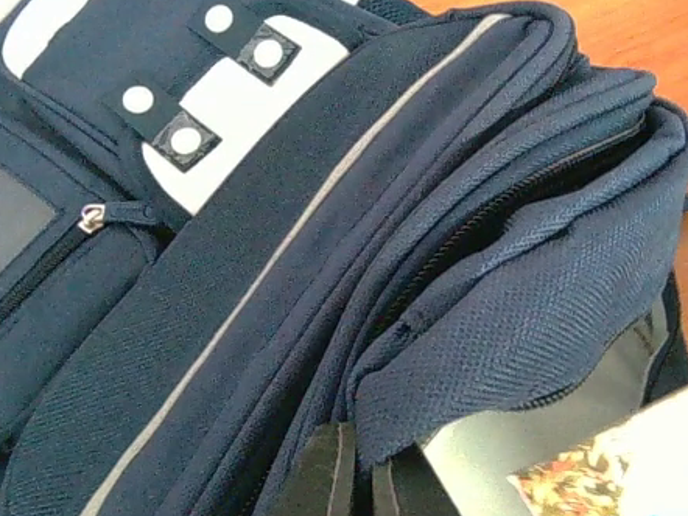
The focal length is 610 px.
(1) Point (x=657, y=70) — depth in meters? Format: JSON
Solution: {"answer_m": 0.454}
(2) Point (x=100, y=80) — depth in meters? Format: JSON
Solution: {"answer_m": 0.345}
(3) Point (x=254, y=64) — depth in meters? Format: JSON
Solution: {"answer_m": 0.336}
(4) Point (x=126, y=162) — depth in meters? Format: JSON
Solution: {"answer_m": 0.333}
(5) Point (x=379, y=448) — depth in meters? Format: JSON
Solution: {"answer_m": 0.086}
